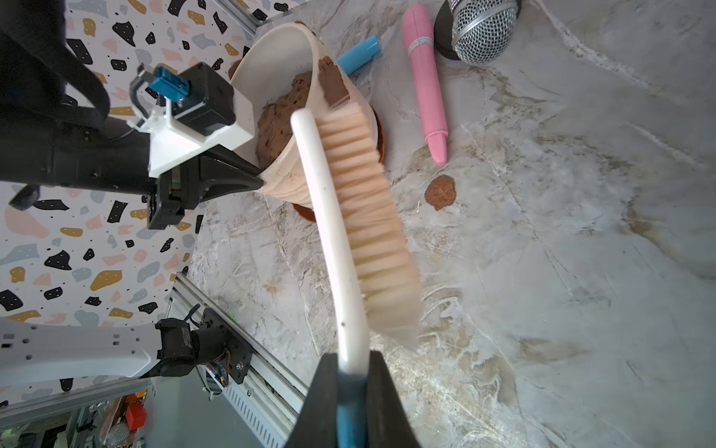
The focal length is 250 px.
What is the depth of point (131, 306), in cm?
67.5
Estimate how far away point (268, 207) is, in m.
0.554
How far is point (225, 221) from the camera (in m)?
0.646
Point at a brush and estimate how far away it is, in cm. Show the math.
Location: (374, 277)
Edges: (329, 278), (414, 265)
Size in pixels = √((414 - 329)² + (278 - 265)²) = 86 px
True size ≈ 3.2 cm
Distance = focal length · true size / size in pixels = 250 · 3.2 / 86 = 9.3 cm
